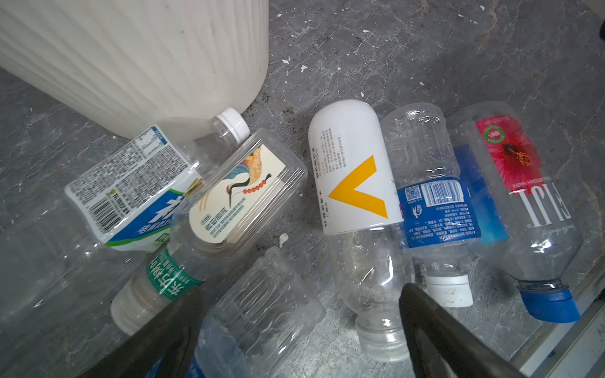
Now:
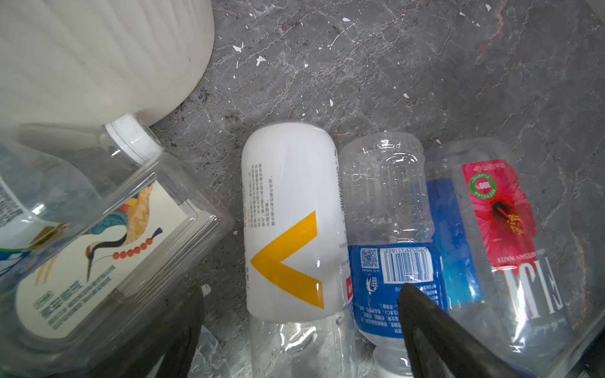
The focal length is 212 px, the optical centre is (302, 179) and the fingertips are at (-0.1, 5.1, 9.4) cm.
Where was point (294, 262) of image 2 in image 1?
[363, 188]
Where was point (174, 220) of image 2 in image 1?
[278, 168]
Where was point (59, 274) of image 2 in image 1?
[213, 203]
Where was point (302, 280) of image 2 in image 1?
[371, 199]
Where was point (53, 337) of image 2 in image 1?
[214, 242]
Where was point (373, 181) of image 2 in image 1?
[409, 139]
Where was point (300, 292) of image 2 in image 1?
[370, 207]
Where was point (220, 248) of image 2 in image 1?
[291, 207]
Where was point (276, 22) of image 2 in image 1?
[312, 39]
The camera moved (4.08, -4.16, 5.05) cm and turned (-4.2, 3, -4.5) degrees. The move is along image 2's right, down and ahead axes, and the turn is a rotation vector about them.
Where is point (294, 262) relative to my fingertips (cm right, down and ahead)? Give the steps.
In image 1: (363, 188)
Lens distortion: small
Corrected for the turn = (363, 188) rotated by (4.2, -3, 4.5) degrees = (351, 177)
Shift in y = 177 − 262 = -85 px
Pixels from centre = 177 − 179 = -2 px
Depth = (focal length × move down − pixels from centre × move ahead) / shift = (212 × (-4.16) − (-2) × 5.05) / (-85) = (-881.92 − (-10.1)) / (-85) = -871.82 / (-85) = 10.3 cm
Right of the camera ≈ -0.4 cm
Down from the camera ≈ 3.8 cm
Offset = (right, down, depth) − fingertips = (-0.4, 3.8, 10.3) − (-0.1, 5.1, 9.4) = (-0.3, -1.3, 0.9) cm
Would closing now pinch that exact spot? maybe
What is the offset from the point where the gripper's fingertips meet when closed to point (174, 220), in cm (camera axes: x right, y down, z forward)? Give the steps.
In image 1: (278, 168)
Lens distortion: small
Corrected for the turn = (278, 168) rotated by (4.2, -3, 4.5) degrees = (268, 150)
Shift in x = 268 − 174 = 94 px
Pixels from centre = 268 − 302 = -34 px
Depth = (focal length × move right − pixels from centre × move ahead) / shift = (212 × 4.08 − (-34) × 5.05) / 94 = (864.96 − (-171.7)) / 94 = 1036.66 / 94 = 11.0 cm
Right of the camera = (x − centre x) × depth / focal length = (174 − 302) × 11.0 / 212 = -6.6 cm
Down from the camera = (y − centre y) × depth / focal length = (220 − 179) × 11.0 / 212 = 2.1 cm
Offset = (right, down, depth) − fingertips = (-6.6, 2.1, 11.0) − (-0.1, 5.1, 9.4) = (-6.5, -3.0, 1.6) cm
Would closing now pinch that exact spot? no
